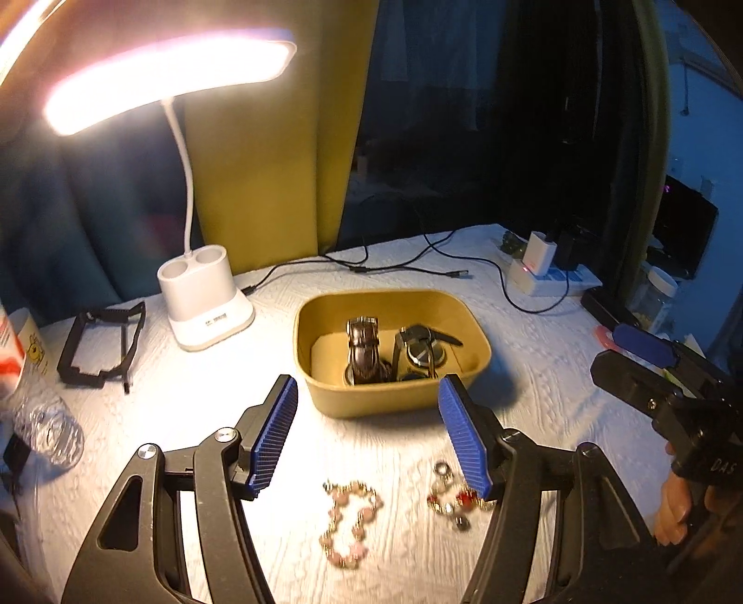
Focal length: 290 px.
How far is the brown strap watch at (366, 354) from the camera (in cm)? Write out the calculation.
Actual size: about 5.3 cm
Edge pixels: (363, 316), (369, 384)
Apparent size = sqrt((369 - 363)^2 + (384 - 316)^2) = 68 px
Distance from the camera = focal length * actual size / apparent size = 290 * 5.3 / 68 = 22.6 cm
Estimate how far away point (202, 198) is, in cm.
30.8
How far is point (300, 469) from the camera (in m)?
0.189
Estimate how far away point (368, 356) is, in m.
0.205
